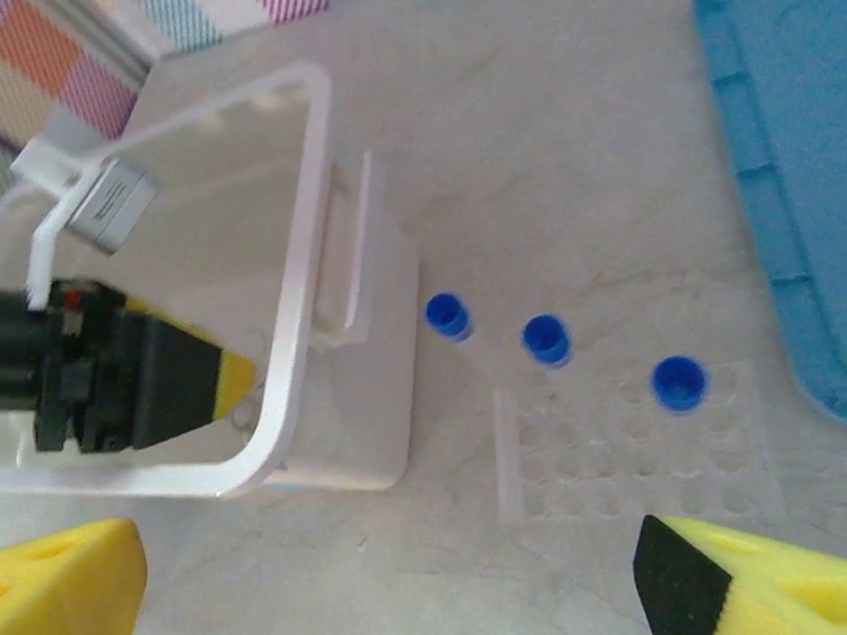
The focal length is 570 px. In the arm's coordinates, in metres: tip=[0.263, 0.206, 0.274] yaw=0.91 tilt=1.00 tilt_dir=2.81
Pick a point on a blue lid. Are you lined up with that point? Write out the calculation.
Blue lid: at (791, 159)
Going straight down, the gripper lands at: (610, 593)
Offset right in the image ≈ 0.145 m
Offset up in the image ≈ 0.228 m
Image right, in the arm's axes = (cos(yaw), sin(yaw)) = (cos(0.91), sin(0.91)) = (0.614, 0.790)
Image up, in the arm's axes = (-sin(yaw), cos(yaw)) = (-0.790, 0.614)
Move = offset right × image right + offset up × image up = 0.145 × (0.614, 0.790) + 0.228 × (-0.790, 0.614) = (-0.091, 0.255) m
New position = tip + move = (0.263, 0.206) + (-0.091, 0.255) = (0.172, 0.461) m
Length of the move = √((-0.091)² + 0.255²) = 0.271 m
Lined up (within 0.02 m)? 0.271 ≥ 0.02, so no
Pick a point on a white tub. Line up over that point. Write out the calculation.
White tub: at (304, 274)
Going straight down, the gripper lands at: (610, 593)
Offset right in the image ≈ -0.086 m
Offset up in the image ≈ 0.129 m
Image right, in the arm's axes = (cos(yaw), sin(yaw)) = (cos(0.91), sin(0.91)) = (0.614, 0.790)
Image up, in the arm's axes = (-sin(yaw), cos(yaw)) = (-0.790, 0.614)
Move = offset right × image right + offset up × image up = -0.086 × (0.614, 0.790) + 0.129 × (-0.790, 0.614) = (-0.155, 0.011) m
New position = tip + move = (0.263, 0.206) + (-0.155, 0.011) = (0.108, 0.217) m
Length of the move = √((-0.155)² + 0.011²) = 0.155 m
Lined up to begin with (within 0.02 m)? 0.155 ≥ 0.02, so no
